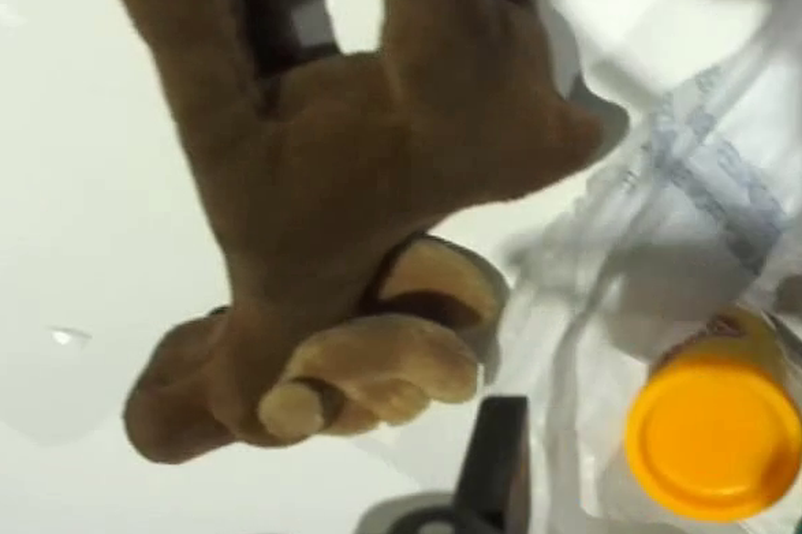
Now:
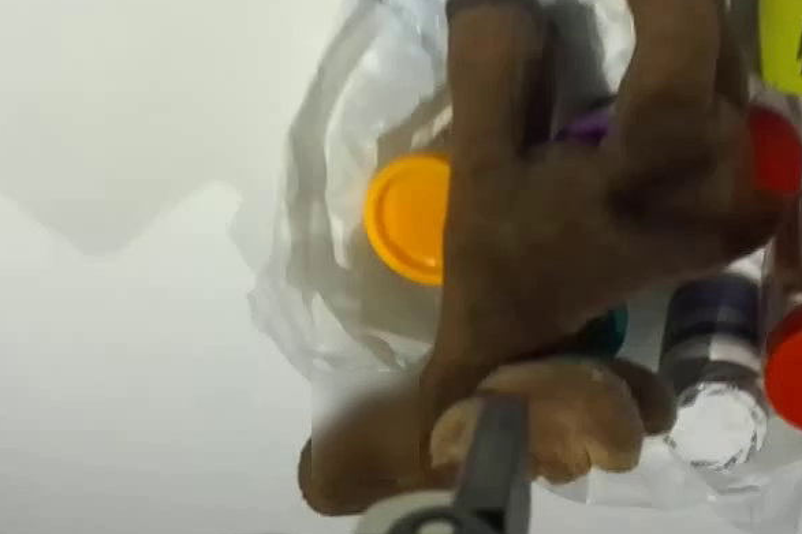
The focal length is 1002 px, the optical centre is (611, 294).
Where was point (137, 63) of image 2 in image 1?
hidden
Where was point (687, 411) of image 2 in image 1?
out of view
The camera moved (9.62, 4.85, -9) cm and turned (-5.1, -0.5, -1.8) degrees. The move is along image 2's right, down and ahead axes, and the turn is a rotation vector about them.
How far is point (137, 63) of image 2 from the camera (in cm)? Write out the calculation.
In image 1: hidden, so can't triangulate
Estimated depth ~ 42.4 cm
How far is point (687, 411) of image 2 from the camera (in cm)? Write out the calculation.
In image 1: out of view, so can't triangulate
Estimated depth ~ 37.5 cm
